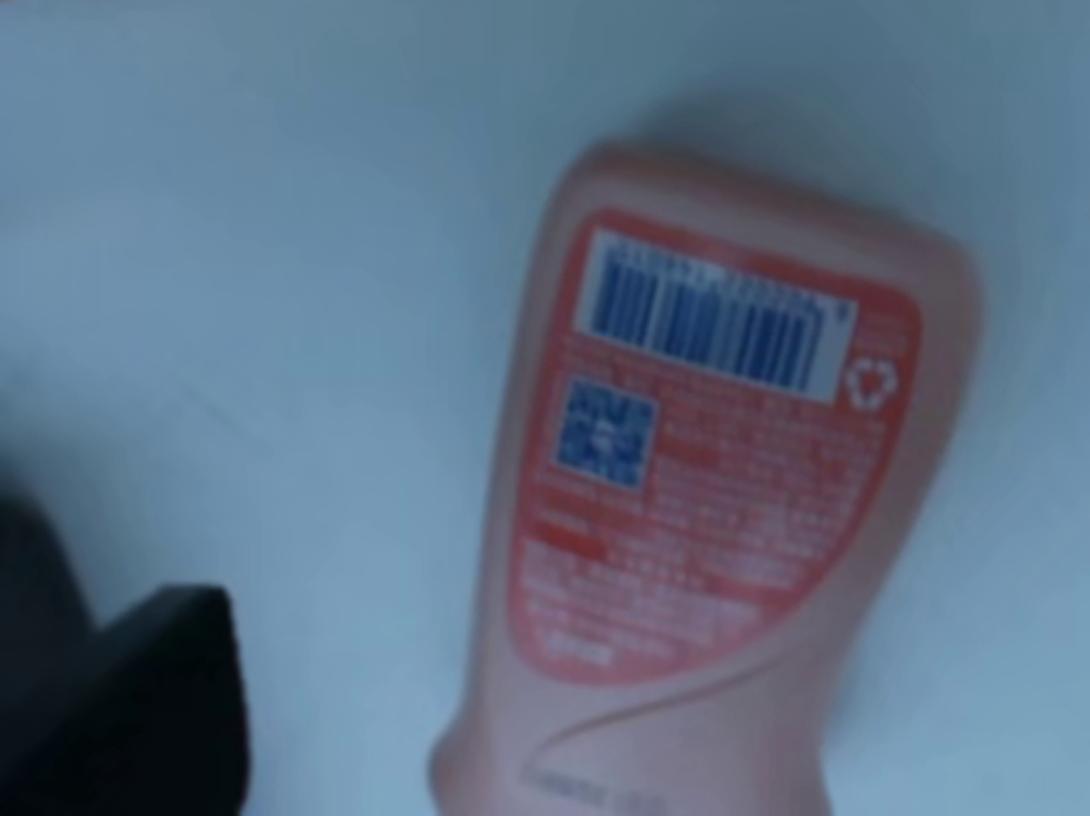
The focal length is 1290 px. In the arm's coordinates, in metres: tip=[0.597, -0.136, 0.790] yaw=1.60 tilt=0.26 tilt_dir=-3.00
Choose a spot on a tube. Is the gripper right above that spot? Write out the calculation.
Tube: pixel (720, 472)
Where the gripper would land: (727, 525)
Gap right in the picture ≈ -0.001 m
Gap up in the picture ≈ 0.007 m
Picture right, in the arm's axes = (cos(yaw), sin(yaw)) = (cos(1.60), sin(1.60)) = (-0.029, 1.000)
Picture up, in the arm's axes = (-sin(yaw), cos(yaw)) = (-1.000, -0.029)
Move = gap right * picture right + gap up * picture up = -0.001 * (-0.029, 1.000) + 0.007 * (-1.000, -0.029) = (-0.007, -0.001) m
Target = tip + move = (0.597, -0.136) + (-0.007, -0.001) = (0.590, -0.137) m
Length of the move = sqrt((-0.007)^2 + (-0.001)^2) = 0.007 m
Lined up (within 0.02 m)? 0.007 < 0.02, so yes
